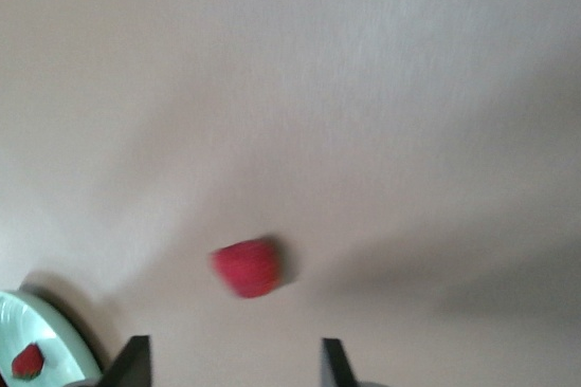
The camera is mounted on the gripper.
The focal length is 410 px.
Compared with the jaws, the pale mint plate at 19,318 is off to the left.
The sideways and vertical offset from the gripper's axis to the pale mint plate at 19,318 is 25.4 centimeters to the left and 9.4 centimeters down.
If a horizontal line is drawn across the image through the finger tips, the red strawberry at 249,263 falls above it.
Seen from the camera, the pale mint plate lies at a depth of 44.2 centimeters.
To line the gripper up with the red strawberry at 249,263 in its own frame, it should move 0.3 centimeters to the right and 2.1 centimeters up.
